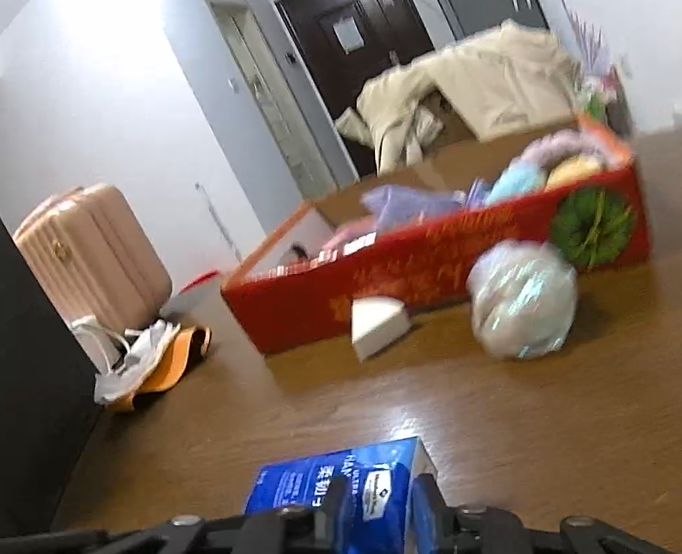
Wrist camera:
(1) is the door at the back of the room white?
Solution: no, dark brown
(2) Quick check: how far is the red box at [447, 269] from the point at [276, 201]? I need it in inches. Leave out the unit.
Solution: 119.3
(3) Does the point at [564, 139] appear deeper in the image than the point at [276, 201]? True or false?
Solution: false
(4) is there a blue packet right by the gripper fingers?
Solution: Yes, a blue packet is right at the fingers.
(5) Can you tell how far the red box at [447, 269] is from the camera? I need it in inches. Leave out the unit.
Solution: 13.3
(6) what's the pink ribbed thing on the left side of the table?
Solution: a small hard-shell case
(7) Is it the point at [609, 9] or the point at [39, 171] that's closer to the camera?
Solution: point at [609, 9]
